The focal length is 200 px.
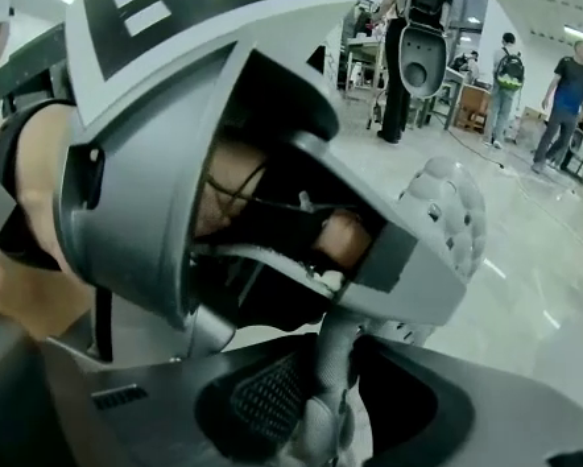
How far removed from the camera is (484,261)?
0.429 metres

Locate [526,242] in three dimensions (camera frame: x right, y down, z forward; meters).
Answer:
(0.945, 0.034, 0.455)

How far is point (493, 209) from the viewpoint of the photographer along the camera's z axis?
0.632 metres

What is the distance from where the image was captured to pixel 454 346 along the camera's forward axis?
287 mm

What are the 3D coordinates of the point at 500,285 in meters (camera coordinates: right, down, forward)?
(0.584, 0.155, 0.358)

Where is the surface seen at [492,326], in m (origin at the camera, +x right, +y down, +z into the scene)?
(0.458, 0.228, 0.288)

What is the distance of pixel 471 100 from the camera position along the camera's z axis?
206.7cm

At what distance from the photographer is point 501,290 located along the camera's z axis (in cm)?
34.6

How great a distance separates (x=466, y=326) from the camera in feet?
1.013

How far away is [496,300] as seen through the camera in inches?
13.06

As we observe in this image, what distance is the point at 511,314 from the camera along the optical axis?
291mm

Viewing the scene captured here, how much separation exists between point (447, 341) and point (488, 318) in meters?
0.148

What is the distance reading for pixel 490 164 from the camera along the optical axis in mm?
1113
